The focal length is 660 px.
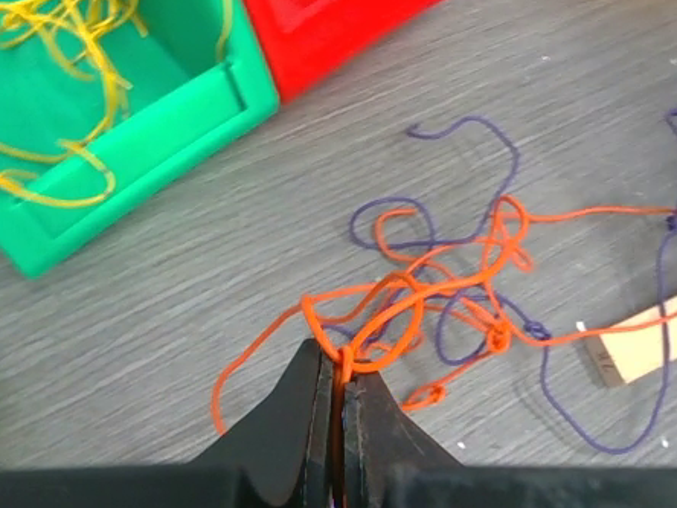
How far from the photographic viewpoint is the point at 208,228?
28.4 centimetres

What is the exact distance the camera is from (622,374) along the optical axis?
27.7 cm

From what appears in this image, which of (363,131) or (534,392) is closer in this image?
(534,392)

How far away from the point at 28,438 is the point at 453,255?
0.620 feet

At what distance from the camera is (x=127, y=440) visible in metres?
0.25

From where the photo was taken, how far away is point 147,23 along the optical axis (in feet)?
1.00

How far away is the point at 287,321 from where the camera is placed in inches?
10.83

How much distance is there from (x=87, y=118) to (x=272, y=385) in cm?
14.1

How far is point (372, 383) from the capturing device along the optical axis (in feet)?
0.39

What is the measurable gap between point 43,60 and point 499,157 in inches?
8.39

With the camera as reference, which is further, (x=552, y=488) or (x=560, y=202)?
(x=560, y=202)

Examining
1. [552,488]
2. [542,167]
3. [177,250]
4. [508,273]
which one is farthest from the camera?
[542,167]

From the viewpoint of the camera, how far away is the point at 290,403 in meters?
0.11

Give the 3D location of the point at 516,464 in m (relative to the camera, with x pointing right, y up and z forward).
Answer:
(0.074, -0.088, 0.269)

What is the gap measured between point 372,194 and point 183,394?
12.1cm

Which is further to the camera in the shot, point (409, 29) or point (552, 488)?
point (409, 29)

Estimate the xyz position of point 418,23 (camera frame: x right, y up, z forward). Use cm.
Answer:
(4.2, 11.8, 34.4)

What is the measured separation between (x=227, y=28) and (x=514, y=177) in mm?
152

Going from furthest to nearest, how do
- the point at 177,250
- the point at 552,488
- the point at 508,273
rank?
the point at 508,273 > the point at 177,250 > the point at 552,488

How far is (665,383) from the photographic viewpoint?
29.3 centimetres

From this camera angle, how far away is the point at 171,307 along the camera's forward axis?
0.882 feet

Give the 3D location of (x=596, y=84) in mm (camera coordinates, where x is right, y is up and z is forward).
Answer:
(137, 90, 351)

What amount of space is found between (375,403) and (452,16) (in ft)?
0.95
